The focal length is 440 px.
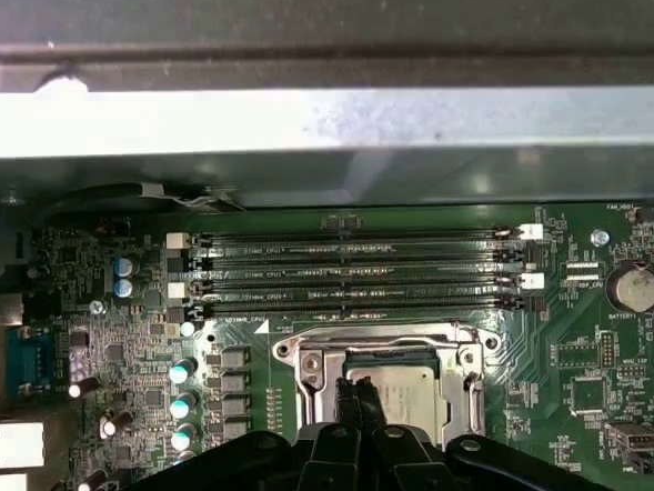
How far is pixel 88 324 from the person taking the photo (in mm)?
200

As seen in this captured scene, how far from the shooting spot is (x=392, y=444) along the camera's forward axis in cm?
10.9

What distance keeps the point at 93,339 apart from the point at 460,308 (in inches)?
6.59

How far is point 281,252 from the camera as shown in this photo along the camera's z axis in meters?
0.200

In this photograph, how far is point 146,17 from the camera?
4.8cm

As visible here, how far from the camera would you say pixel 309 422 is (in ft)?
0.634

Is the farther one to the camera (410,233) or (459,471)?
(410,233)

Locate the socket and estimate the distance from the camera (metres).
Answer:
(385,382), 0.192 metres

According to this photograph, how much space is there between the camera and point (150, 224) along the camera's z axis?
0.201 m

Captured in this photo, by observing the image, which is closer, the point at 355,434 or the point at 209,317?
the point at 355,434

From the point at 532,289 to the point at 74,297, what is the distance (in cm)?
20.3

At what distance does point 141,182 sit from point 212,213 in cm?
5.0

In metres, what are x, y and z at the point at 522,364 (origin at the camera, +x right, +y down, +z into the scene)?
(0.091, 0.055, 0.201)

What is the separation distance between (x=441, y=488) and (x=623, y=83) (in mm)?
76

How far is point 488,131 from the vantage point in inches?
1.96

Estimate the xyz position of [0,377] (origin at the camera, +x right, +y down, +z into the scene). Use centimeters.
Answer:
(-13.6, 5.5, 18.3)

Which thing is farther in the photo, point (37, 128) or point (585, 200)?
point (585, 200)

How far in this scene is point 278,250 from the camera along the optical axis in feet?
0.655
